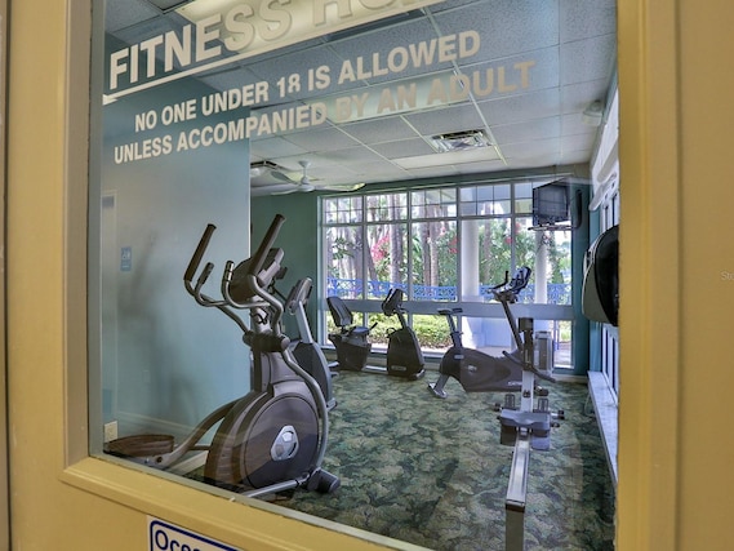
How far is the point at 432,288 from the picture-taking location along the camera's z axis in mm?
3859

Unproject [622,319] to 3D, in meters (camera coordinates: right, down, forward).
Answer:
(0.33, 0.06, 0.53)

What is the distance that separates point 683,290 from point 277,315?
258cm

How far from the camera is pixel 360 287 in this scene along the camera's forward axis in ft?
11.7

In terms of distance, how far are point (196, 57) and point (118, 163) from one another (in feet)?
1.31

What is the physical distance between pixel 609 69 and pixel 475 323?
3978mm

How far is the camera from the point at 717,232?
47 centimetres

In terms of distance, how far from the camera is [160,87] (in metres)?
1.06

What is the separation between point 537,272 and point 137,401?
2660 mm

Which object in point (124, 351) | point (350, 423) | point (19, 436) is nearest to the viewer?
point (19, 436)

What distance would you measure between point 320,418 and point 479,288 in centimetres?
183

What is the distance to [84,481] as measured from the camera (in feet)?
2.91

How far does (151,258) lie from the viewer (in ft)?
6.75

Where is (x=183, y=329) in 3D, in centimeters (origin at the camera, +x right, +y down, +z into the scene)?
(-111, 33, 237)

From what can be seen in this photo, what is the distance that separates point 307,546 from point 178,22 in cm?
130

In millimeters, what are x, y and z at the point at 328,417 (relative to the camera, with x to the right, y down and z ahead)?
(-303, 1100, 3079)

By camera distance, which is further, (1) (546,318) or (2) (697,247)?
(1) (546,318)

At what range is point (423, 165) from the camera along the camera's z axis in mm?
4200

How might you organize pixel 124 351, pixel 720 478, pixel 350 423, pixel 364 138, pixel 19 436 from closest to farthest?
pixel 720 478 < pixel 19 436 < pixel 124 351 < pixel 364 138 < pixel 350 423

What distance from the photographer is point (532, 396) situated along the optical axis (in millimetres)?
3899

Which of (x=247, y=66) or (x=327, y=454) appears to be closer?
(x=247, y=66)

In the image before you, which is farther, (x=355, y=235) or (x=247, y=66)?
(x=355, y=235)

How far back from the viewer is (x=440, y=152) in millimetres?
4024
